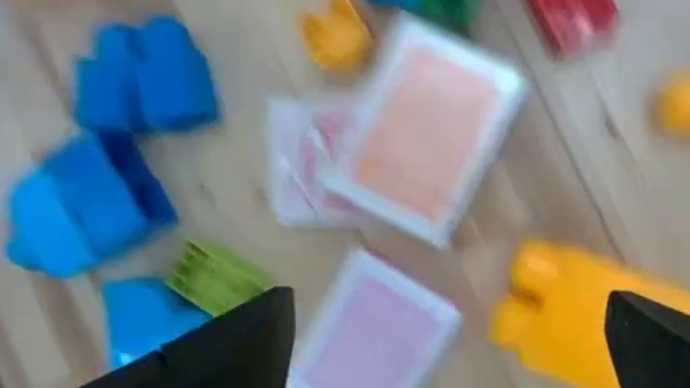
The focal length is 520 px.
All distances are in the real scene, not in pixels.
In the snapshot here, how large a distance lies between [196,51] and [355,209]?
130 mm

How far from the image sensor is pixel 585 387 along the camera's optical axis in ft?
0.765

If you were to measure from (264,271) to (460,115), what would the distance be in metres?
0.149

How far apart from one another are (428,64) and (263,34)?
11.1 centimetres

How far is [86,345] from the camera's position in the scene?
1.145ft

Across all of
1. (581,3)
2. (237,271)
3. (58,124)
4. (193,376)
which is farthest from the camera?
(58,124)

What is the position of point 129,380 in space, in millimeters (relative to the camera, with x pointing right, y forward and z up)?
(-27, 68, -24)

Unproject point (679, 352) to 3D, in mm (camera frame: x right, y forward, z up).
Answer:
(53, 75, -25)

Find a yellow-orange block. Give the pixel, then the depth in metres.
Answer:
[587, 315], 0.232 metres

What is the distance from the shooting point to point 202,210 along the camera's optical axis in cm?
32.3

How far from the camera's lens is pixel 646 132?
252 mm

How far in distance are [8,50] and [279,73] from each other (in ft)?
0.606

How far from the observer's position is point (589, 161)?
260 mm

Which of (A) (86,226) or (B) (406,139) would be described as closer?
(B) (406,139)

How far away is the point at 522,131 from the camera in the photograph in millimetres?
270

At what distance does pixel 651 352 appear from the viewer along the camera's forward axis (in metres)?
0.083

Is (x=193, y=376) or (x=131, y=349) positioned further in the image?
(x=131, y=349)

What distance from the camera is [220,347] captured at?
7.8cm
